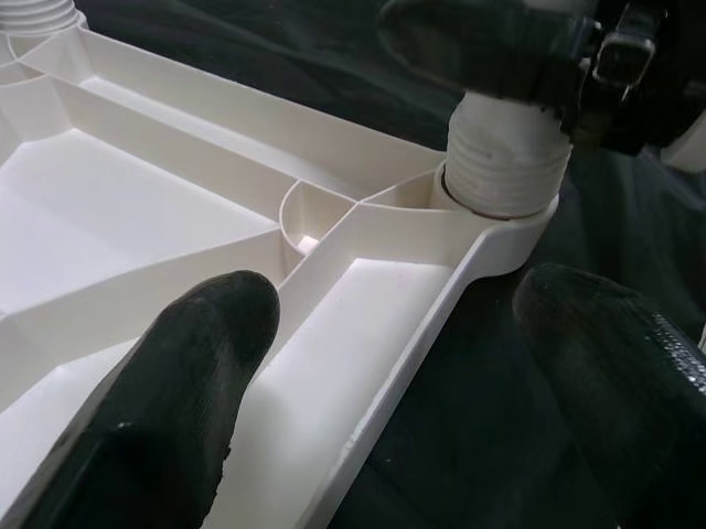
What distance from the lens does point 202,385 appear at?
6.5 cm

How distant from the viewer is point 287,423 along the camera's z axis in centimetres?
14.3

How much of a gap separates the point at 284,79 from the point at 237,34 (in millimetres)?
76

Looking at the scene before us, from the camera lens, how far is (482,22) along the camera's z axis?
11.8 cm

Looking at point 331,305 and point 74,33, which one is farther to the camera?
point 74,33

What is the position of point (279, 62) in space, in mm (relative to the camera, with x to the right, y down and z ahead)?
(-55, -140, 312)

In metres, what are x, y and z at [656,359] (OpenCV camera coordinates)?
(0.042, 0.013, 0.063)

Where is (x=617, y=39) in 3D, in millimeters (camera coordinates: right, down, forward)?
(60, -53, 105)

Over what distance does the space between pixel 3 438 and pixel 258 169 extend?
5.32 inches

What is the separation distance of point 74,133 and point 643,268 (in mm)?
314

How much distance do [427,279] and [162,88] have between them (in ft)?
0.688

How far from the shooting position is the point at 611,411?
6.7 centimetres

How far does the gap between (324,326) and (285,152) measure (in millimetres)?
123

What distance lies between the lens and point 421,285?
18.4 cm

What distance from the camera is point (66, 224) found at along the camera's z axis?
21.3 centimetres

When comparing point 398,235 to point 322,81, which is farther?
point 322,81

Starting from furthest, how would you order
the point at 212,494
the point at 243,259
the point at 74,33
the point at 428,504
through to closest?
the point at 74,33 > the point at 243,259 > the point at 428,504 > the point at 212,494

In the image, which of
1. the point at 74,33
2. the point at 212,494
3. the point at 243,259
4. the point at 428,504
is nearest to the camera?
the point at 212,494

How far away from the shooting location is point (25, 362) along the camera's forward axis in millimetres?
148

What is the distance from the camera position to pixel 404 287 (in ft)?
0.605

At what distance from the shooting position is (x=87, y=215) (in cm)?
21.7

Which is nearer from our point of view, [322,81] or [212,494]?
[212,494]

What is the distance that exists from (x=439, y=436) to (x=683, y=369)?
0.104 m
